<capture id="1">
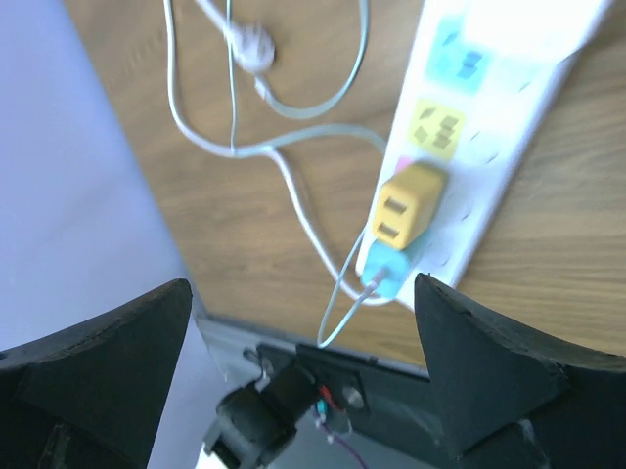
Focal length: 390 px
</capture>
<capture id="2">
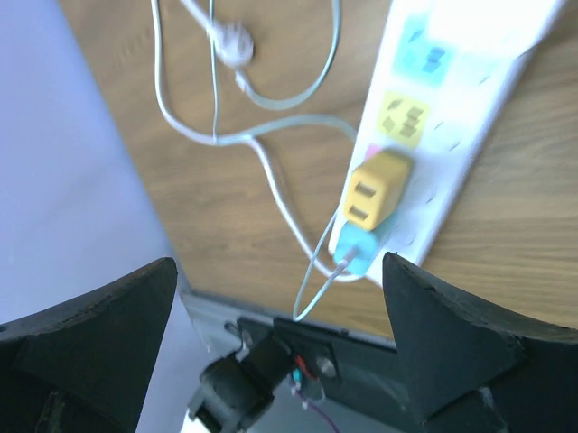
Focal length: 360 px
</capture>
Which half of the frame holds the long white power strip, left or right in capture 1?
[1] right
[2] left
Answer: [1]
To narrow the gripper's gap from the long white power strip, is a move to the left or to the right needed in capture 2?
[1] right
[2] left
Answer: [1]
